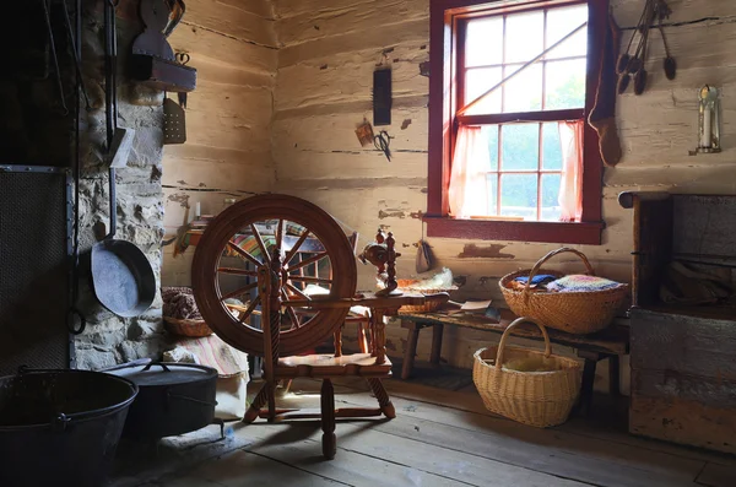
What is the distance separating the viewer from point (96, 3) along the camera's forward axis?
3143 mm

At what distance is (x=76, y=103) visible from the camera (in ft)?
10.0

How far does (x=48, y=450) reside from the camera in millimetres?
2328

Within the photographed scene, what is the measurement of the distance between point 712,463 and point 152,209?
2.80 metres

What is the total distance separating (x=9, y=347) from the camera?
115 inches

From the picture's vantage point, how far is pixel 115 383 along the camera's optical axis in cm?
278

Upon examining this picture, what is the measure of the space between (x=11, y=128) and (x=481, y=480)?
256cm

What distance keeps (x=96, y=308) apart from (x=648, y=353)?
255 centimetres

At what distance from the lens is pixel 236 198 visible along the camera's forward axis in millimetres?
5184

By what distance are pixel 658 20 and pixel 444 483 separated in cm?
267

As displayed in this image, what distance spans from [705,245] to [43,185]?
126 inches

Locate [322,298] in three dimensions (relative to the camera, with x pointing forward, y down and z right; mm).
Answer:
(3199, 248, -207)

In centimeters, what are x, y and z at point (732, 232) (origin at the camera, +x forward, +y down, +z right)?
(362, -6, 186)

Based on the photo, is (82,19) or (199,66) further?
(199,66)

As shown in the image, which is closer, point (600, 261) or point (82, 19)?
point (82, 19)

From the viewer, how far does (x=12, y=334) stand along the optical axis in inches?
115

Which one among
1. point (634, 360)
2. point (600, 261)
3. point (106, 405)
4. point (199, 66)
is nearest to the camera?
point (106, 405)

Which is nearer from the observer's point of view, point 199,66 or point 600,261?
point 600,261

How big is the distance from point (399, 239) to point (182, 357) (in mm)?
1855

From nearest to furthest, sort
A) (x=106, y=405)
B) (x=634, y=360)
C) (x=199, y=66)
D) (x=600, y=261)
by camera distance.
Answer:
(x=106, y=405)
(x=634, y=360)
(x=600, y=261)
(x=199, y=66)

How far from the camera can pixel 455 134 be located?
15.2ft

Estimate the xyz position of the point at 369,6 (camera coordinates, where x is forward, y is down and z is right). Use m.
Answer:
(4.89, -1.63, 0.01)

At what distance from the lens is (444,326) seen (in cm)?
470
